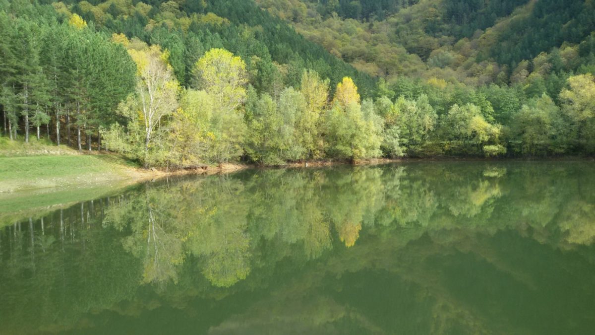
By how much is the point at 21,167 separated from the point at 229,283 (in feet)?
102

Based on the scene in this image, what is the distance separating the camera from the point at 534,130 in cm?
6500

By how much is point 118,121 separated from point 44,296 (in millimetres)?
42968

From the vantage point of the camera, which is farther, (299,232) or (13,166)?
(13,166)

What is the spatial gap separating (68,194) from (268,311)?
1072 inches

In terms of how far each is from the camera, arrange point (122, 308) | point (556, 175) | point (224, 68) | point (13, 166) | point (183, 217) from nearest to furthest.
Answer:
point (122, 308) → point (183, 217) → point (13, 166) → point (556, 175) → point (224, 68)

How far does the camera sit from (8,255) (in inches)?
558

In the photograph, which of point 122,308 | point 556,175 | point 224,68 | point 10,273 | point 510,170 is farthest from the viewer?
point 224,68

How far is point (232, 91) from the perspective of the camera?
56.9 meters

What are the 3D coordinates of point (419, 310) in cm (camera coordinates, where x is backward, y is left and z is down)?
(-958, -307, 359)

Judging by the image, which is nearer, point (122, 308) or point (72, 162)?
point (122, 308)

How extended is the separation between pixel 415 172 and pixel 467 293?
1545 inches

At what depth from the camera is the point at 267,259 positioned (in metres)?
13.7

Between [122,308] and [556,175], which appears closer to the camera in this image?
[122,308]

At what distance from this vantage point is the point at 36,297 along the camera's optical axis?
10320mm

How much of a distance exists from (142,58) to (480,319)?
69150 mm

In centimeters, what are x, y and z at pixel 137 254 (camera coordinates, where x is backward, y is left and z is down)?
(-1434, 602, 327)

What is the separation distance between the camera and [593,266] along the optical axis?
11.8 meters

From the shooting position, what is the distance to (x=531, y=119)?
214 ft

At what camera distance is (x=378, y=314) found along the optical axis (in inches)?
375

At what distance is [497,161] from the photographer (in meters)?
66.9

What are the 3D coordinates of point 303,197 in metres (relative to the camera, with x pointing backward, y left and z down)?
(-27.61, -0.41, 2.19)

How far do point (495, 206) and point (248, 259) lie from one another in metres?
16.3
